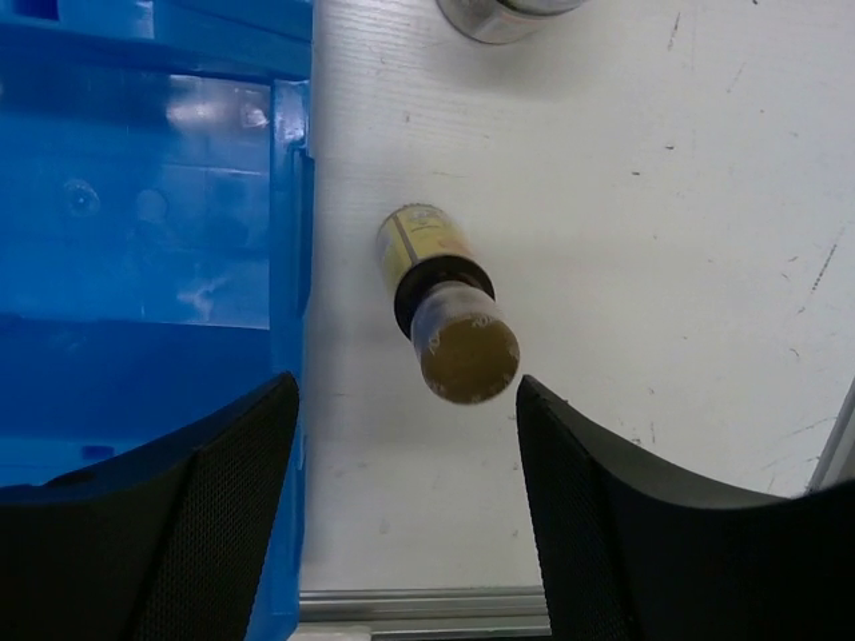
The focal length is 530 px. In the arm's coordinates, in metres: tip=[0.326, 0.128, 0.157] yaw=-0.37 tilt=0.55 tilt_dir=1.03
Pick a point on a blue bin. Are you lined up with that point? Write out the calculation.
Blue bin: at (158, 170)
Spot straight below the gripper: (399, 341)
Gap right in the picture ≈ -0.111 m
Gap up in the picture ≈ 0.052 m
Picture right, in the arm's axes = (cos(yaw), sin(yaw)) = (cos(-0.37), sin(-0.37)) = (0.932, -0.362)
Picture up, in the arm's axes = (-sin(yaw), cos(yaw)) = (0.362, 0.932)
Move = gap right × picture right + gap up × picture up = -0.111 × (0.932, -0.362) + 0.052 × (0.362, 0.932) = (-0.085, 0.089) m
Goal = tip + move = (0.326, 0.128) + (-0.085, 0.089) = (0.241, 0.217) m
Length of the move = √((-0.085)² + 0.089²) = 0.123 m
Lined up (within 0.02 m)? 0.123 ≥ 0.02, so no
